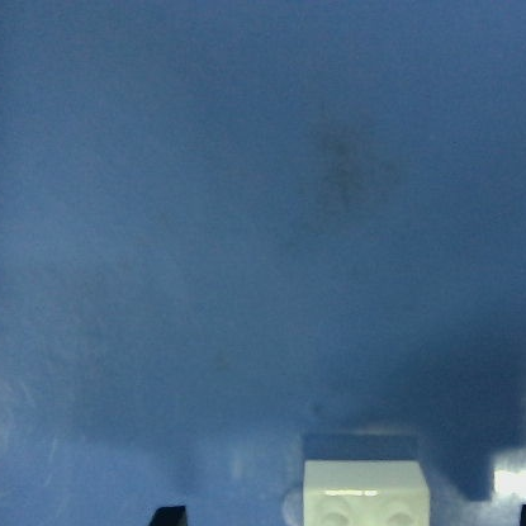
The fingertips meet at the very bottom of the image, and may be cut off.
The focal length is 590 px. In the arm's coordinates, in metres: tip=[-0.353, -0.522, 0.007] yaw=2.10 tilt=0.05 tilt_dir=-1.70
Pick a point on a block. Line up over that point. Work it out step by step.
Block: at (365, 507)
Spot straight below the gripper: (356, 517)
Offset right in the image: about 0.002 m
Offset up in the image: about 0.007 m
Image right, in the arm's axes = (cos(yaw), sin(yaw)) = (cos(2.10), sin(2.10)) = (-0.505, 0.863)
Image up, in the arm's axes = (-sin(yaw), cos(yaw)) = (-0.863, -0.505)
Move = offset right * image right + offset up * image up = 0.002 * (-0.505, 0.863) + 0.007 * (-0.863, -0.505) = (-0.007, -0.002) m
Goal = tip + move = (-0.353, -0.522) + (-0.007, -0.002) = (-0.360, -0.524) m
Distance to move = sqrt((-0.007)^2 + (-0.002)^2) = 0.007 m
Already lined up (within 0.02 m)? 0.007 < 0.02, so yes
